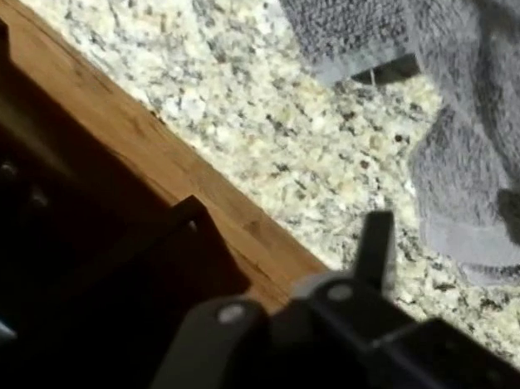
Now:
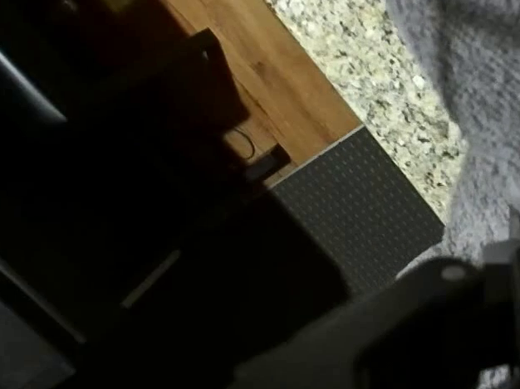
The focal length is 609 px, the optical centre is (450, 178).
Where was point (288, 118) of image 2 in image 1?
[295, 277]
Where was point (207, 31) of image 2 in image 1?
[191, 199]
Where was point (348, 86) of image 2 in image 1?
[301, 221]
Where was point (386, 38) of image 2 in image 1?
[348, 127]
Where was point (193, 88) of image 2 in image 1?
[185, 263]
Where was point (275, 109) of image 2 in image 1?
[279, 271]
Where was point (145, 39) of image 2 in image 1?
[126, 220]
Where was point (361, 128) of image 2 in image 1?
hidden
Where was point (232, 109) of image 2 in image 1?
[230, 282]
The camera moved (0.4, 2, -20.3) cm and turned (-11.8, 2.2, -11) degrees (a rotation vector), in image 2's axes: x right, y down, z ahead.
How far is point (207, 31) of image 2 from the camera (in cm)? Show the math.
Match in image 1: (191, 199)
Lens distortion: small
Without the rotation = (191, 199) rotated by (11.8, -2.2, 11) degrees = (170, 18)
Parallax in x = 170 − 207 = -37 px
Pixels from centre = 170 − 450 = -280 px
Depth = (focal length × move right − pixels from centre × move ahead) / parallax = (609 × 0.4 − (-280) × (-20.3)) / (-37) = (243.6 − 5684) / (-37) = -5440.4 / (-37) = 147.0 cm
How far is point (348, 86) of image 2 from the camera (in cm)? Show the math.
Match in image 1: (301, 221)
Lens distortion: small
Without the rotation = (301, 221) rotated by (11.8, -2.2, 11) degrees = (281, 63)
Parallax in x = 281 − 348 = -67 px
Pixels from centre = 281 − 450 = -169 px
Depth = (focal length × move right − pixels from centre × move ahead) / parallax = (609 × 0.4 − (-169) × (-20.3)) / (-67) = (243.6 − 3430.7) / (-67) = -3187.1 / (-67) = 47.6 cm
